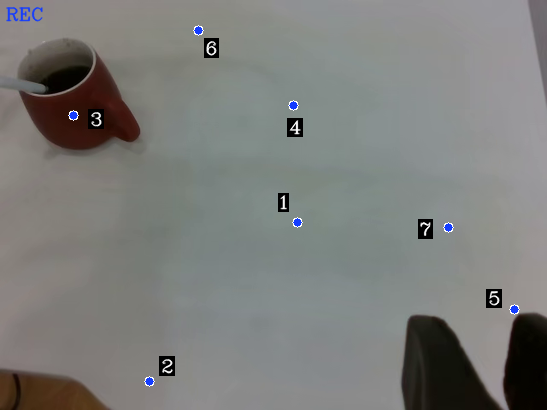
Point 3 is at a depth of 0.525 m.
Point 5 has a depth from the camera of 0.485 m.
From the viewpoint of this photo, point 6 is 0.667 m away.
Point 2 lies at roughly 0.458 m from the camera.
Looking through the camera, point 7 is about 0.526 m away.
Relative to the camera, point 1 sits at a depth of 0.531 m.
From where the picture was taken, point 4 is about 0.606 m away.
